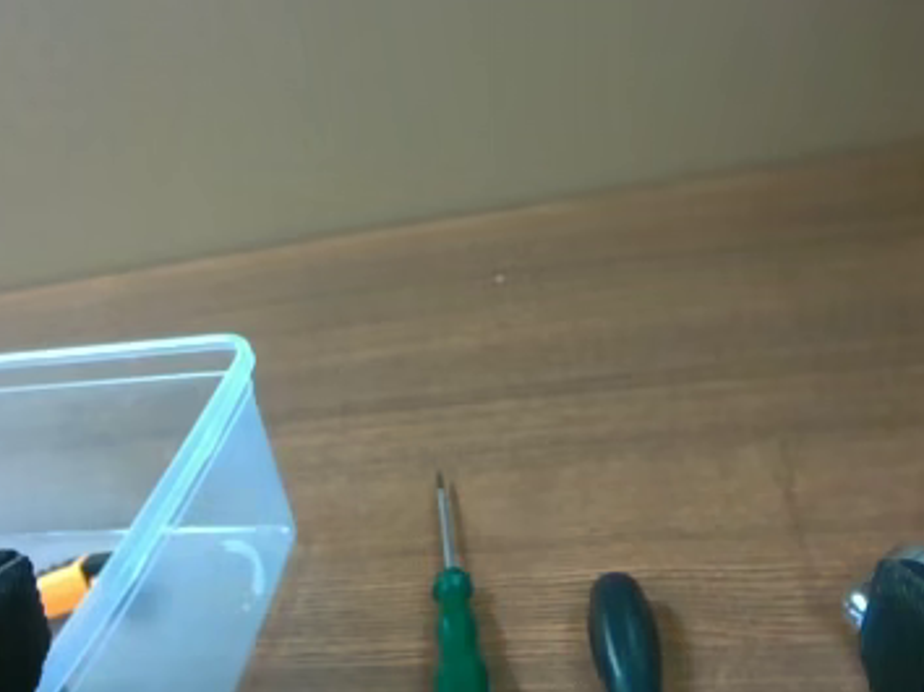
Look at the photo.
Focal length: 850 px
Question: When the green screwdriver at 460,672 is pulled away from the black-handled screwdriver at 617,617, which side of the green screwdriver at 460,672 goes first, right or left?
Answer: left

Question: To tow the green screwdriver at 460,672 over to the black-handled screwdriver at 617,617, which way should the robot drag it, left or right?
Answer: right

